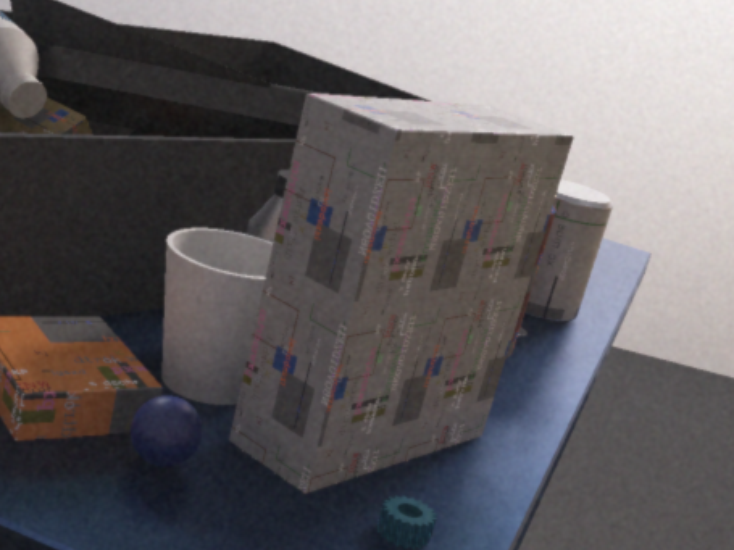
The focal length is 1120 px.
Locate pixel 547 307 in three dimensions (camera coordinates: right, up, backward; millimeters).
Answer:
(153, -27, -942)

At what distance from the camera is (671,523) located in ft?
9.159

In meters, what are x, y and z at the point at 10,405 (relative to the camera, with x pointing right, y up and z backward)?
(-0.180, -0.066, -0.562)

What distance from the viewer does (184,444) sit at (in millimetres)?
552

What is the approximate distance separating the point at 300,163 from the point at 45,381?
0.170 meters

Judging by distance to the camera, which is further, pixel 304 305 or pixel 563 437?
pixel 563 437

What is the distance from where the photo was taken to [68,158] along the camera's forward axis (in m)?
0.667

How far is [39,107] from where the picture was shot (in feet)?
2.691

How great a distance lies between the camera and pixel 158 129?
1.039 meters

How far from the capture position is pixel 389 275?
55.6 centimetres

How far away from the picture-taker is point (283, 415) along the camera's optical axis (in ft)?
1.904

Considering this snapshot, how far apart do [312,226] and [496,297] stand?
0.138 metres

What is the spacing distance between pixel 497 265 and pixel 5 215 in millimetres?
285

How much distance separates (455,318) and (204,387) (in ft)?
0.495

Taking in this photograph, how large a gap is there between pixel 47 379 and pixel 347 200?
7.06 inches

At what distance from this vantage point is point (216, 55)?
4.084 feet

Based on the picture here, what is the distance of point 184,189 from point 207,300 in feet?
0.484

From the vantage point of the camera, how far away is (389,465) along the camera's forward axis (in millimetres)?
626

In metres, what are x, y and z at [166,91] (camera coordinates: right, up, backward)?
(-0.155, 0.142, -0.871)
